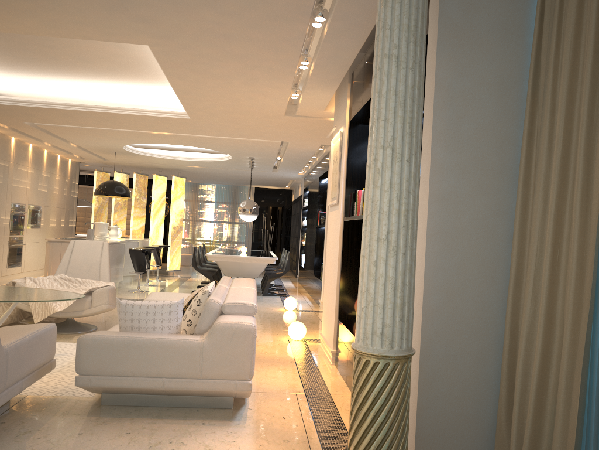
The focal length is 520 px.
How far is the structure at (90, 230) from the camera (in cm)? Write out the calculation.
Opposite edges: (89, 222), (90, 240)
Real size ≈ 31.5 cm
Size in the image = sqrt((90 - 89)^2 + (240 - 222)^2) = 18 px
Depth = focal length * real size / size in the image = 520 * 31.5 / 18 = 910.0 cm
